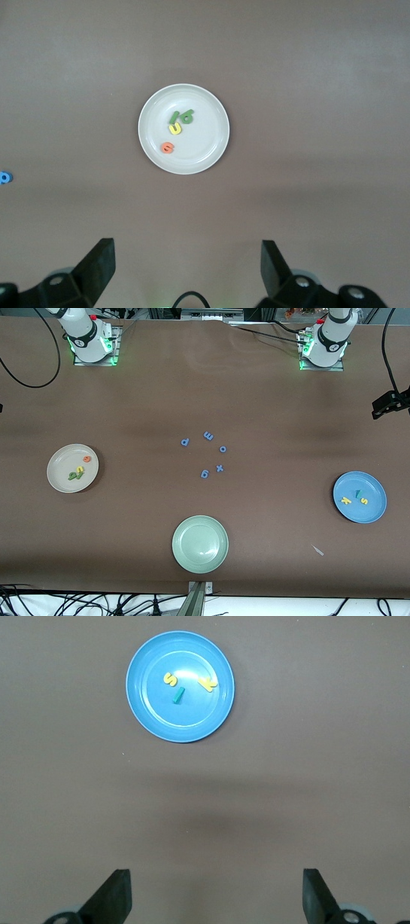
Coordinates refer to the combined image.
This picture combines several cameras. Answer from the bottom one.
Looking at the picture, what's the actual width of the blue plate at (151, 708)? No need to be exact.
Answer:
20 centimetres
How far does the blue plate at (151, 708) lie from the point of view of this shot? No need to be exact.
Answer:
55 centimetres
